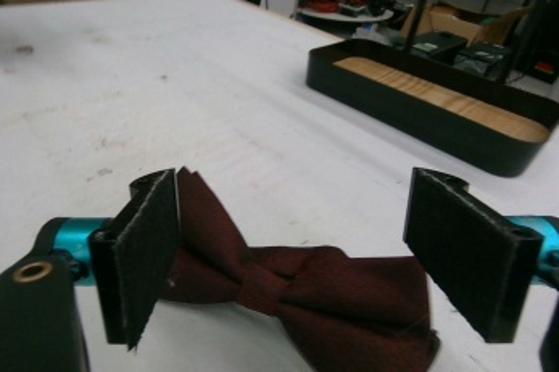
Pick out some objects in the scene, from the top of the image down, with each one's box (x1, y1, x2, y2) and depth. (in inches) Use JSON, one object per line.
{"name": "cardboard box", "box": [401, 3, 532, 45], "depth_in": 80.1}
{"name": "dark red bow tie", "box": [163, 169, 438, 372], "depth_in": 4.9}

